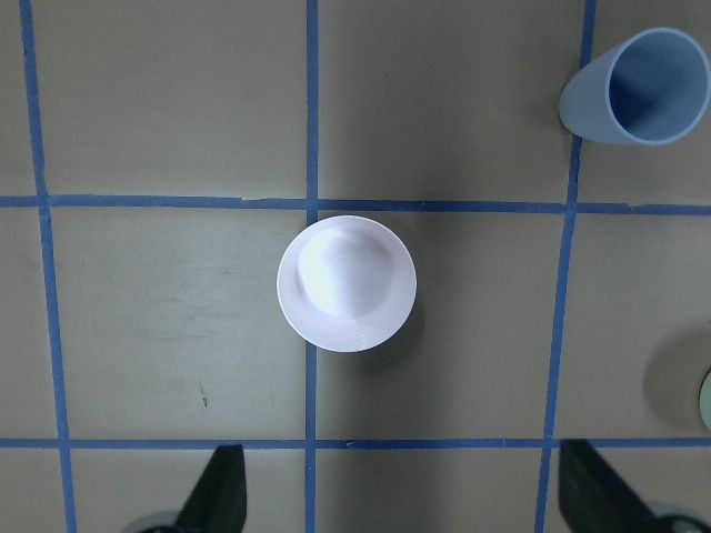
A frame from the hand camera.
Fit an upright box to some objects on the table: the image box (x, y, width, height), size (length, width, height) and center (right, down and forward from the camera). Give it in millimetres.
- white bowl: [277, 215, 140, 137]; [120, 117, 32]; [-8, 14, 469] mm

